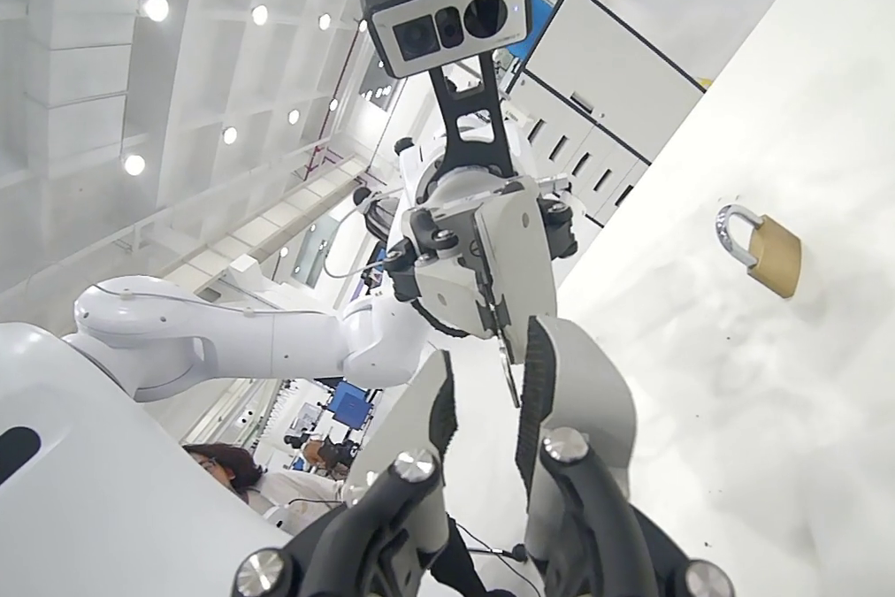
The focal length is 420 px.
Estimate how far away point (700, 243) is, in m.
0.370
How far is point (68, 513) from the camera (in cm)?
26.8
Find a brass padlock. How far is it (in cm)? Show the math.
Location: (765, 248)
Edge pixels: (716, 215), (800, 275)
Size in pixels = √((800 − 716)² + (275 − 215)²) = 103 px
Actual size ≈ 6.3 cm
Depth = focal length × actual size / size in pixels = 420 × 6.3 / 103 = 25.7 cm
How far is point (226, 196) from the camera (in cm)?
526.5
